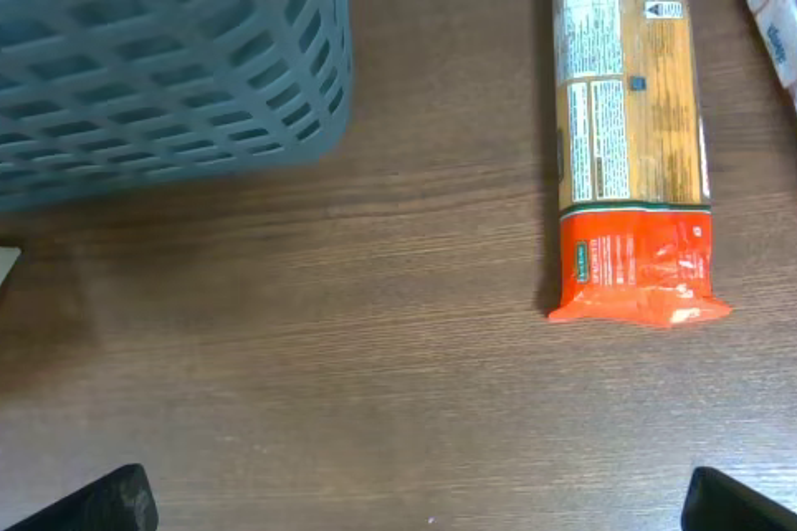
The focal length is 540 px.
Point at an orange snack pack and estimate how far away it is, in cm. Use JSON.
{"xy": [635, 212], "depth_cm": 30.6}
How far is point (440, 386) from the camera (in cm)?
33.9
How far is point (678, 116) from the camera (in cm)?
32.0
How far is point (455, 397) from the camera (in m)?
0.34
